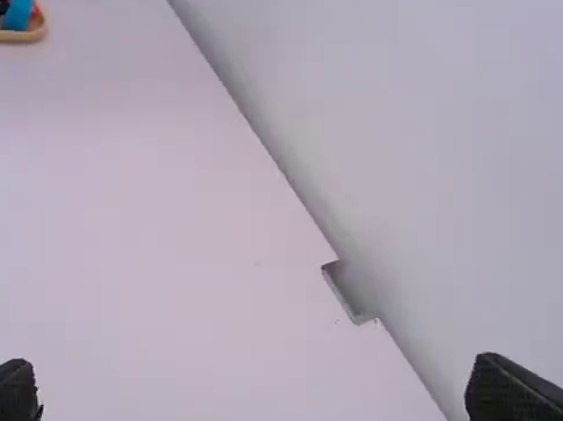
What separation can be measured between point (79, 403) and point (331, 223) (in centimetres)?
30.1

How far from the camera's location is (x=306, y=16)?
1.586 ft

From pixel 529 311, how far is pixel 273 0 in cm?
40.5

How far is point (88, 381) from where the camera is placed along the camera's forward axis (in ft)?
0.92

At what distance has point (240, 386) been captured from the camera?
1.065ft

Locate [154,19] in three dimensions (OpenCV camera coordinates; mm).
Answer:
(-170, -256, 598)

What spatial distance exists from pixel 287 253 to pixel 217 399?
0.16m

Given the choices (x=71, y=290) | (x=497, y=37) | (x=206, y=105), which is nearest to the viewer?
(x=71, y=290)

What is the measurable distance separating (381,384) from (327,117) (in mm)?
263

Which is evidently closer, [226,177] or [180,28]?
[226,177]

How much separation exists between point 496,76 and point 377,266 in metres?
0.20

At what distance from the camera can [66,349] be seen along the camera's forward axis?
0.29 m

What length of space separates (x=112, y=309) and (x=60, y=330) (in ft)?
0.12

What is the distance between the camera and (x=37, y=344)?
280mm

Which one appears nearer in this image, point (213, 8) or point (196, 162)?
point (196, 162)

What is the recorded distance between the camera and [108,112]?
445mm

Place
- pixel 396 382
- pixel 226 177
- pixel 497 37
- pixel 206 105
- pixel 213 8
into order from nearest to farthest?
pixel 497 37 → pixel 396 382 → pixel 226 177 → pixel 206 105 → pixel 213 8

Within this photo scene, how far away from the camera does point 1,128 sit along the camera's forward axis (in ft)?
1.23

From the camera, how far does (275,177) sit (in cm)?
49.6

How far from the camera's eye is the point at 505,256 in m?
0.36

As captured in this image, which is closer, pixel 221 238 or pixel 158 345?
pixel 158 345

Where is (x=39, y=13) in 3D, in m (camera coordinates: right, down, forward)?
(-0.263, -0.216, 0.478)

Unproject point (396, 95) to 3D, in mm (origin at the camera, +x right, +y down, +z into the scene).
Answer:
(103, -103, 415)
